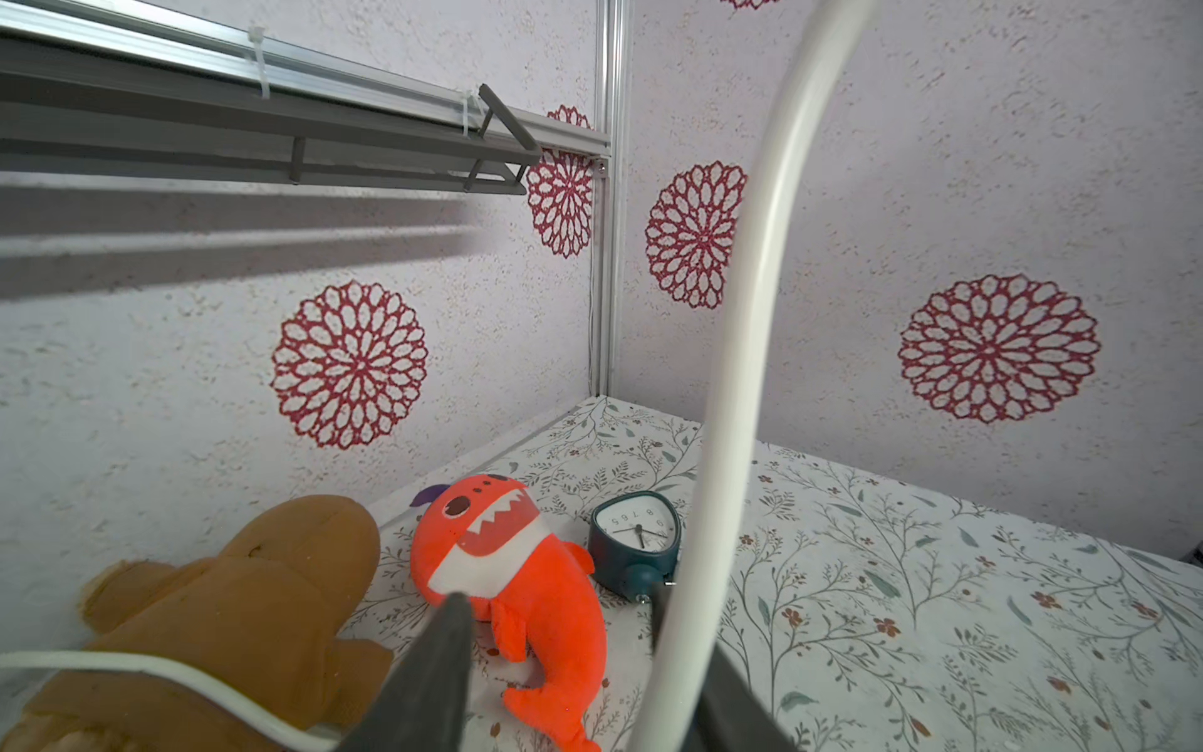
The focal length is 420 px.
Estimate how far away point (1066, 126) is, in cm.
42.9
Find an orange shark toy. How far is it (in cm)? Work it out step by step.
Position in the image: (486, 552)
Edge pixels: (442, 490), (596, 695)
Apparent size = √((596 − 442)² + (695 − 490)²) = 256 px
Real size ≈ 18.7 cm
Depth = focal length × real size / apparent size = 420 × 18.7 / 256 = 30.7 cm
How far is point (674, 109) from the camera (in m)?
0.666
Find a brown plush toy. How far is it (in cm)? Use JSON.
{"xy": [248, 612], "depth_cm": 24.5}
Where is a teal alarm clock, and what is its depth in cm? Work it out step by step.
Position in the image: (632, 523)
Edge pixels: (627, 597), (639, 491)
Apparent size = √((639 − 627)² + (597 − 491)²) = 107 px
Real size ≈ 9.3 cm
Depth = focal length × real size / apparent size = 420 × 9.3 / 107 = 36.5 cm
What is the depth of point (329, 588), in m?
0.287
